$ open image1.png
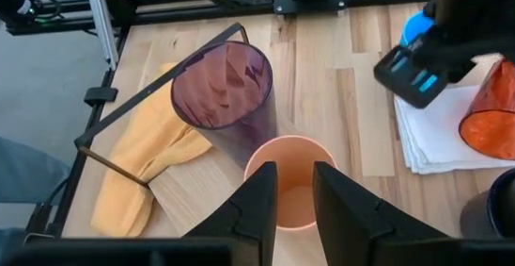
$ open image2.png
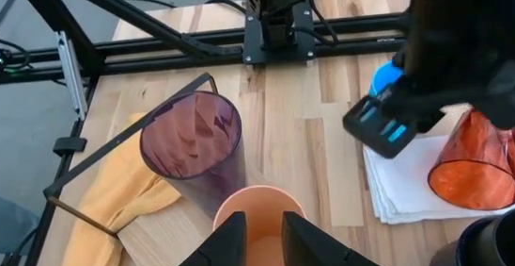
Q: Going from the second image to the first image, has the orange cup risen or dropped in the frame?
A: risen
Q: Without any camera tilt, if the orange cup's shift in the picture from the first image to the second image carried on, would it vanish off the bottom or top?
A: bottom
